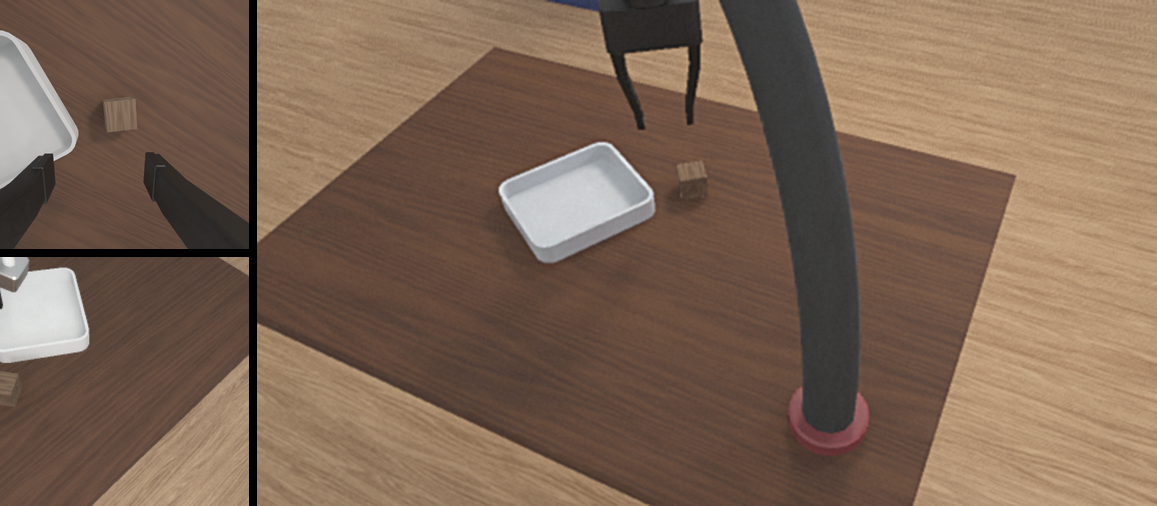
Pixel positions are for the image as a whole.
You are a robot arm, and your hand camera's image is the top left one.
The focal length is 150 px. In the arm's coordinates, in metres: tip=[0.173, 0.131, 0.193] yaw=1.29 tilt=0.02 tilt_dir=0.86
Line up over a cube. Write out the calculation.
Cube: pixel (120, 114)
Where the gripper would land: (97, 120)
Offset right in the image: about 0.028 m
Offset up in the image: about 0.018 m
Image right, in the arm's axes = (cos(yaw), sin(yaw)) = (cos(1.29), sin(1.29)) = (0.277, 0.961)
Image up, in the arm's axes = (-sin(yaw), cos(yaw)) = (-0.961, 0.277)
Move = offset right * image right + offset up * image up = 0.028 * (0.277, 0.961) + 0.018 * (-0.961, 0.277) = (-0.010, 0.032) m
Target = tip + move = (0.173, 0.131) + (-0.010, 0.032) = (0.163, 0.163) m
Distance to move = sqrt((-0.010)^2 + 0.032^2) = 0.034 m
Already lined up (within 0.02 m)? 0.034 >= 0.02, so no
